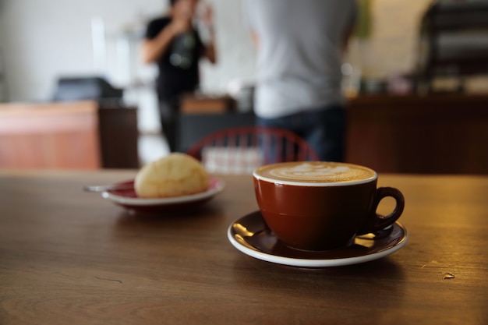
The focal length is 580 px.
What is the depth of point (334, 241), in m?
0.487
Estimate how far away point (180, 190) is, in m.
0.655
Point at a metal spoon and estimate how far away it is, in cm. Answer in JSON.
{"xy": [107, 187], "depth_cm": 71.3}
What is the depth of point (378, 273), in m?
0.464
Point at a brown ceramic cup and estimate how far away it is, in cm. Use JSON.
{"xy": [321, 203], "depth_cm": 46.6}
